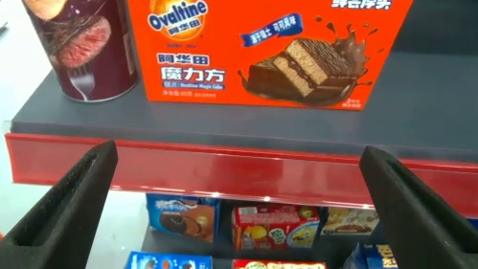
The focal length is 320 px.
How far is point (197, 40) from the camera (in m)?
0.212
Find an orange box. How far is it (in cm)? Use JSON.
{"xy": [250, 50], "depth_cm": 21.3}
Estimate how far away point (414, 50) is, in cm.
30.0
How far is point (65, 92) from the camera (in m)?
0.256
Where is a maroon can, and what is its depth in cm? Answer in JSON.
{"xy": [80, 24], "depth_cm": 21.1}
